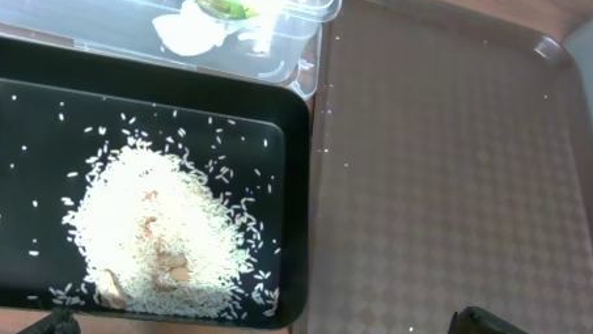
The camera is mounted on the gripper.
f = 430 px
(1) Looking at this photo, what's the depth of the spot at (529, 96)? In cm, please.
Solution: The camera is 48.2 cm from the spot at (529, 96).
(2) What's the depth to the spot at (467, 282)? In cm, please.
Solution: It's roughly 36.4 cm from the lens.
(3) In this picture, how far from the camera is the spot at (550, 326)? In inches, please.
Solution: The spot at (550, 326) sits about 14.5 in away.
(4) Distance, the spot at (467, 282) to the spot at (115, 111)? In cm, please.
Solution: Roughly 32.5 cm.
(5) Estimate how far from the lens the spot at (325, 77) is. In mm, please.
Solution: Around 412 mm.
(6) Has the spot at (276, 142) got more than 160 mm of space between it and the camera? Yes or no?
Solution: Yes
